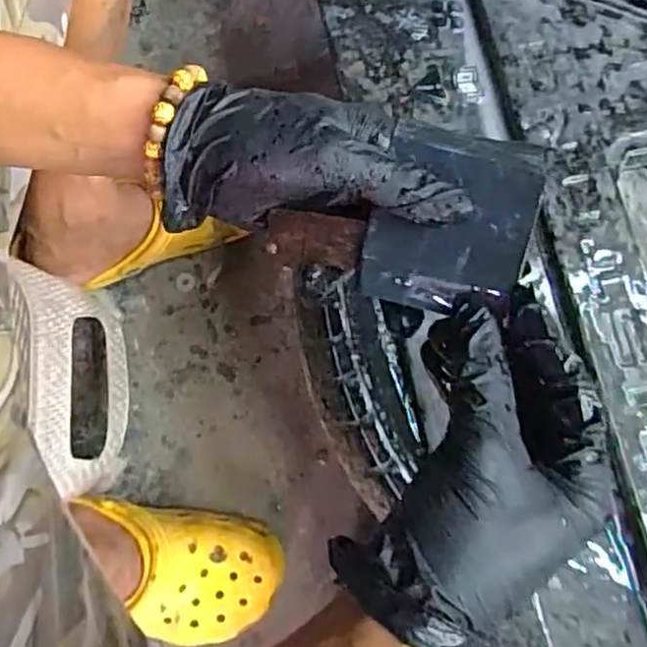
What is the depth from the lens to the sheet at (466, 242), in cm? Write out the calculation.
Opposite edges: (470, 135), (435, 311)
Actual size across the view ≈ 8.1 cm
Size in pixels = √((470 - 435)² + (311 - 135)²) = 179 px
Focal length ≈ 680 px
Distance = focal length × actual size / size in pixels = 680 × 8.1 / 179 = 30.8 cm
